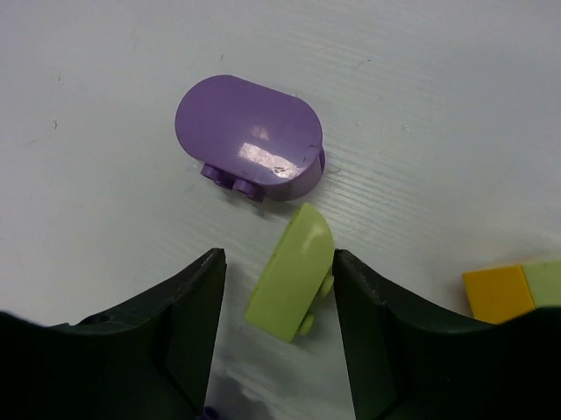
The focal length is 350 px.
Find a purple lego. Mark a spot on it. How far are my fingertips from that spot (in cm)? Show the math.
Where the fingertips would meet: pixel (277, 256), depth ≈ 14.9 cm
Purple lego: pixel (256, 137), depth ≈ 13.3 cm
Forward = object depth − fingertip depth = 13.3 − 14.9 = -1.6 cm
Right of the fingertips ≈ -0.8 cm
Down from the fingertips ≈ -4.8 cm
Total distance = √(forward² + right² + down²) = √((-1.6)² + (-0.8)² + (-4.8)²) = 5.1 cm
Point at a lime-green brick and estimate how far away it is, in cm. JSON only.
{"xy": [542, 275], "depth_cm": 10.4}
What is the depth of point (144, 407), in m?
0.069
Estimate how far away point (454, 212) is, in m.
0.147
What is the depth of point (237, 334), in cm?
15.4
